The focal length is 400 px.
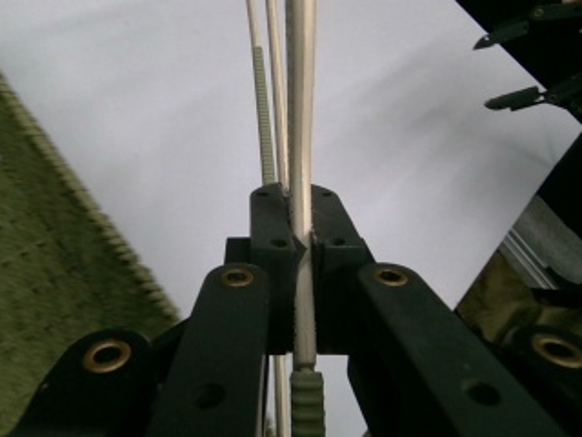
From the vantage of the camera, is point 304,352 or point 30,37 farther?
point 30,37

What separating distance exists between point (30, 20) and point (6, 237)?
19.1cm

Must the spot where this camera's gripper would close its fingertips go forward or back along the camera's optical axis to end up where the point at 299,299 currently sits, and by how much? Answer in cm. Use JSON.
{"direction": "back", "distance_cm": 2.0}

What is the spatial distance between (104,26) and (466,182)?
1.291 ft

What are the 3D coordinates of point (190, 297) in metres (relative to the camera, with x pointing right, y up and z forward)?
(-0.071, -0.056, 0.274)

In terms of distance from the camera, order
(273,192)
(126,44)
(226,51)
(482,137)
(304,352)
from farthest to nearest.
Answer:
1. (482,137)
2. (226,51)
3. (126,44)
4. (273,192)
5. (304,352)

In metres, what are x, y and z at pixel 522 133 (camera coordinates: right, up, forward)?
(0.300, 0.110, 0.529)

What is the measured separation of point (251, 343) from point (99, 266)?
6.44 inches

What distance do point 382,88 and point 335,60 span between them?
0.062 m

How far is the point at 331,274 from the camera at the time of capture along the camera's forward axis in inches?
3.37

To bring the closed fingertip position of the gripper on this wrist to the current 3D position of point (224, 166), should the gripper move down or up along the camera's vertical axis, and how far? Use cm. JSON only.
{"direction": "up", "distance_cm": 3.9}

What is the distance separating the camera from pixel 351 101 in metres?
0.423

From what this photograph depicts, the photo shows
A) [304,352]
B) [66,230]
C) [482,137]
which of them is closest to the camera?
[304,352]

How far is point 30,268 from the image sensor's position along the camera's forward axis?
0.235 meters

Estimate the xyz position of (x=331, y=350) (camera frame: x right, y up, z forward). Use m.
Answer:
(0.009, -0.029, 0.088)

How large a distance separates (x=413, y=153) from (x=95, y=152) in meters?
0.312

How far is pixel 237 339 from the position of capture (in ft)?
0.197

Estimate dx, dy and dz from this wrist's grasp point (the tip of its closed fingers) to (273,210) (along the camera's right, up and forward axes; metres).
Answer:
(-0.002, -0.002, -0.006)

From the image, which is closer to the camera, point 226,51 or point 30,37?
point 30,37

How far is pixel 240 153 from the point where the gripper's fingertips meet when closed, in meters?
0.240

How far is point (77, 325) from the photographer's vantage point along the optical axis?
0.235m

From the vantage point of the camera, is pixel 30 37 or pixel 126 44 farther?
pixel 126 44

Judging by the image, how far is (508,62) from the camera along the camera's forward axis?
591mm

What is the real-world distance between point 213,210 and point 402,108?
0.263 meters

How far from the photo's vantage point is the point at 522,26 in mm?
324

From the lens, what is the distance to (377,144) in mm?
411

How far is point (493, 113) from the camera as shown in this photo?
1.713ft
